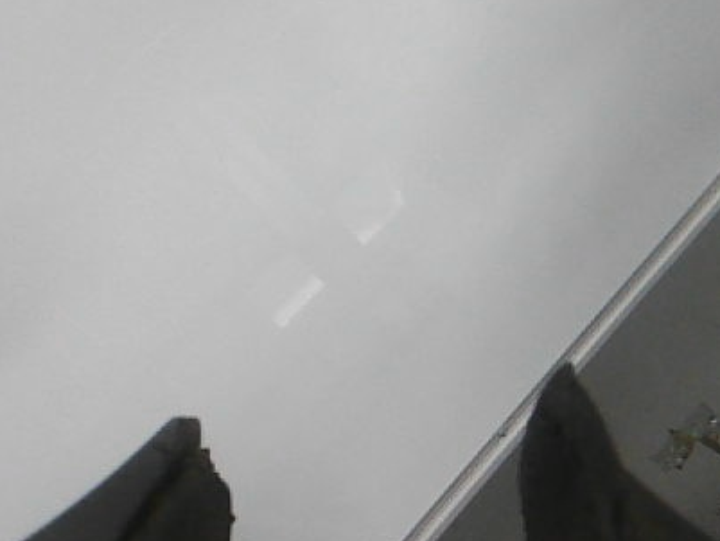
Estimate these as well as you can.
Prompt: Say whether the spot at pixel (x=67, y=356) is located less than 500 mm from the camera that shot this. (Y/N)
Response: Y

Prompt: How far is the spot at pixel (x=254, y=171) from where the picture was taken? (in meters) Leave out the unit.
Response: 0.327

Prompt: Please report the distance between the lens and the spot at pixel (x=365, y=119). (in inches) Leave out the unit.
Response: 13.6

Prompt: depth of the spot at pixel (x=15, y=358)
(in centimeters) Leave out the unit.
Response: 30.0

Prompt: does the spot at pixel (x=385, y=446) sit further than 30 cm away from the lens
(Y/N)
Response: Y

